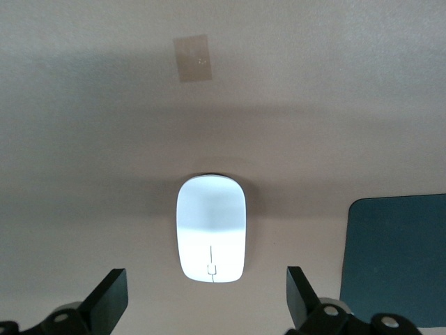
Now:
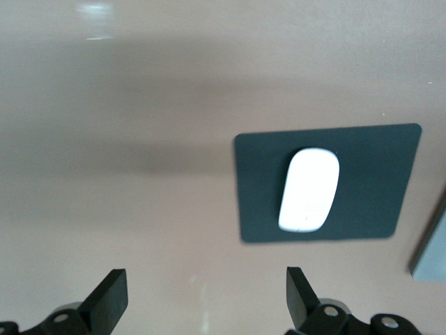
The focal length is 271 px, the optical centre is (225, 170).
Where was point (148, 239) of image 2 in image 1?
[220, 321]
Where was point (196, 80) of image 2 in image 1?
[314, 134]
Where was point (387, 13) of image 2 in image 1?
out of view
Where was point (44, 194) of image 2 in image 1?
[95, 268]
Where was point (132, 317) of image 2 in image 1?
out of view
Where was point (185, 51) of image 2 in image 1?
[305, 99]
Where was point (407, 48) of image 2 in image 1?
out of view
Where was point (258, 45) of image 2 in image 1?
[405, 91]
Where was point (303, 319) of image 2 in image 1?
on the gripper
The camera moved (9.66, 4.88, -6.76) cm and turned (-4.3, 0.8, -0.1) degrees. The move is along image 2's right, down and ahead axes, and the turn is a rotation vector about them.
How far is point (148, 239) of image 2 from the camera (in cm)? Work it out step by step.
In image 1: (220, 321)
Lens distortion: small
With the camera's turn undone = (220, 321) rotated by (4.3, -0.8, 0.1) degrees = (216, 295)
Shift in x = 216 - 148 = 68 px
Pixels from centre = 216 - 225 = -9 px
Depth = (focal length * move right - pixels from centre * move ahead) / shift = (271 * 9.66 - (-9) * (-6.76)) / 68 = (2617.86 - 60.84) / 68 = 2557.02 / 68 = 37.6 cm
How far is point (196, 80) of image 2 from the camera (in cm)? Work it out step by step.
In image 1: (314, 134)
Lens distortion: small
With the camera's turn undone = (314, 134) rotated by (4.3, -0.8, 0.1) degrees = (311, 113)
Shift in x = 311 - 196 = 115 px
Pixels from centre = 311 - 225 = 86 px
Depth = (focal length * move right - pixels from centre * move ahead) / shift = (271 * 9.66 - 86 * (-6.76)) / 115 = (2617.86 - (-581.36)) / 115 = 3199.22 / 115 = 27.8 cm
